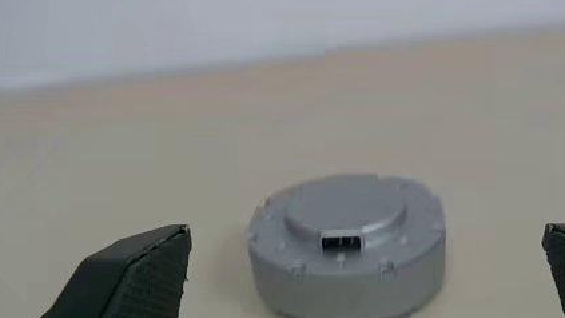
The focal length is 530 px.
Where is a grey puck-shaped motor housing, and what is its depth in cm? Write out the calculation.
Location: (345, 246)
Opposite edges: (250, 251), (444, 251)
Apparent span = 444 - 250 = 194 px
Physical span: about 7.7 cm
Distance from the camera = focal length * physical span / apparent span = 530 * 7.7 / 194 = 21.0 cm
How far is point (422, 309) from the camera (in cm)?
20.7
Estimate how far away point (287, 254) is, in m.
0.206
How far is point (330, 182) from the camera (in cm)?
24.2
